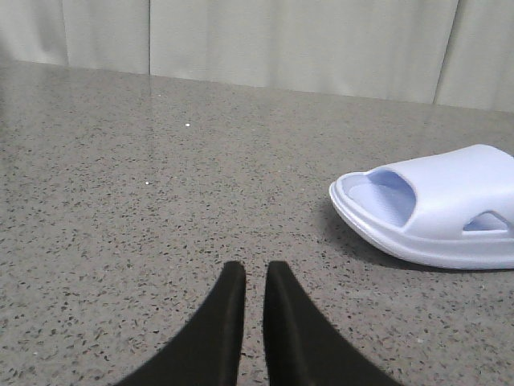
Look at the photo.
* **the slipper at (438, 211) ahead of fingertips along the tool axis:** 12.3 centimetres.
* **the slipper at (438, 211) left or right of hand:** Right.
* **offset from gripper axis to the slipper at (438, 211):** Right 11.3 centimetres, then down 3.4 centimetres.
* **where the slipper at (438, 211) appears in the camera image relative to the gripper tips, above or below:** Above.
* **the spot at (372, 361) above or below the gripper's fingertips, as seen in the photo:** Below.
